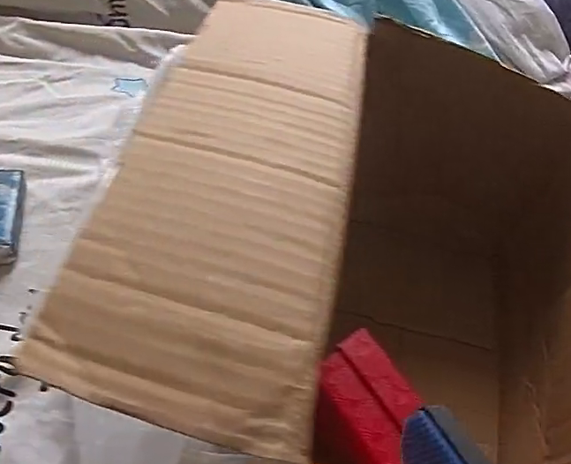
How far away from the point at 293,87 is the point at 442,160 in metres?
0.158

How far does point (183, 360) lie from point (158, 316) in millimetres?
15

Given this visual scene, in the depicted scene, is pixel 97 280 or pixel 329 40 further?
pixel 329 40

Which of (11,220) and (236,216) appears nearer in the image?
(236,216)

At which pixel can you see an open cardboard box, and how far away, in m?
[528,273], 0.351 m

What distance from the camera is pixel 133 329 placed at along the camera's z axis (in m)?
0.143

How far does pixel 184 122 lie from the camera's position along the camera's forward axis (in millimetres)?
200

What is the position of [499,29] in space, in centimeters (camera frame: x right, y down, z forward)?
(25.4, -23.0, 56.2)

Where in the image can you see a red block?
(360, 397)

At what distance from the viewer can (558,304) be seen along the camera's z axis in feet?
1.016

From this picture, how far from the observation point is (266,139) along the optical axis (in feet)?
0.662

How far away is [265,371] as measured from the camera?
0.144 meters

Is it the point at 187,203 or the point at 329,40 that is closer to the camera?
the point at 187,203

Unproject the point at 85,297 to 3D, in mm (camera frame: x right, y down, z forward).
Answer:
(-56, 19, 146)

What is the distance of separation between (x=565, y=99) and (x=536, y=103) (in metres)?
0.020

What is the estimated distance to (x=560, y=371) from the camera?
0.287 meters

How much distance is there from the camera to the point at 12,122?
375 mm

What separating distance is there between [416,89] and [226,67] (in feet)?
0.439

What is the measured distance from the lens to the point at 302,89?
0.745 feet
